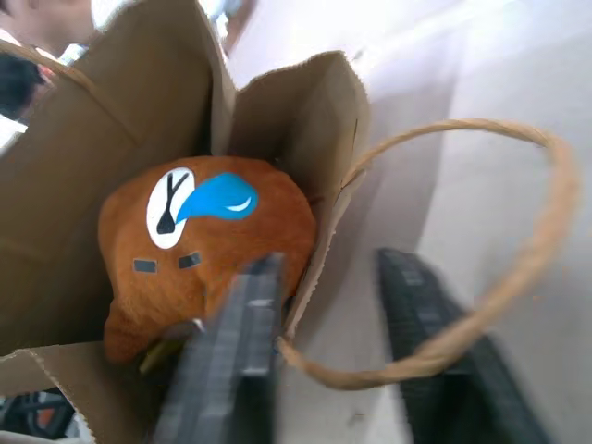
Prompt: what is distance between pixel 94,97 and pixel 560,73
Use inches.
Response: 7.5

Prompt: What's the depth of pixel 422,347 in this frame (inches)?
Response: 2.4

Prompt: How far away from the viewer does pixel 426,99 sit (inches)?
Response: 7.4

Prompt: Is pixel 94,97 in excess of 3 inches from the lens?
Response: yes

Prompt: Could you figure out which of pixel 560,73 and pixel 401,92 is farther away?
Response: pixel 401,92

